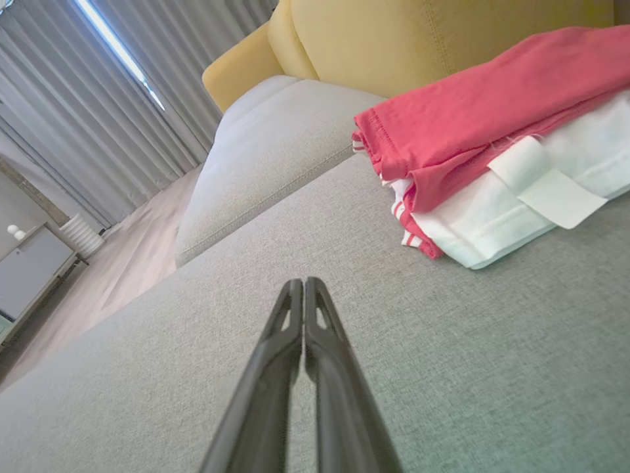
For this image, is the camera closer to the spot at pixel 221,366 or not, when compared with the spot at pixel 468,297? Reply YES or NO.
NO
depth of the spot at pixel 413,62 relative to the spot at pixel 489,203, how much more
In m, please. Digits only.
0.378
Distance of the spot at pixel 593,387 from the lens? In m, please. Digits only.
0.118
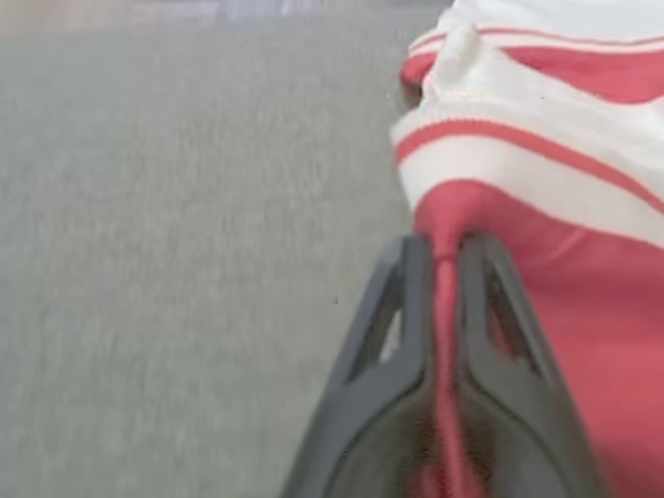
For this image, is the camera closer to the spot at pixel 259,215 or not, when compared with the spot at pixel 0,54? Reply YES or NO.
YES
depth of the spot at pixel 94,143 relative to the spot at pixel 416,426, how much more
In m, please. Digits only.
0.189
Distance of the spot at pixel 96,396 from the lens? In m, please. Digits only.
0.187
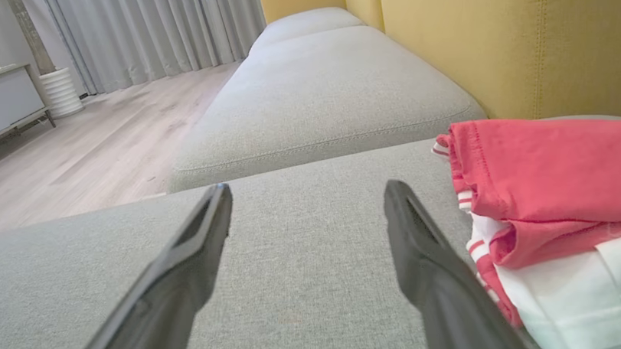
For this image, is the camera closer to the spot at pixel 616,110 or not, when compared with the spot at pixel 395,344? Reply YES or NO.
NO
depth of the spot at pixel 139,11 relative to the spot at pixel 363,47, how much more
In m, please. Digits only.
2.402
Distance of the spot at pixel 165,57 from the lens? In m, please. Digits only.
3.618
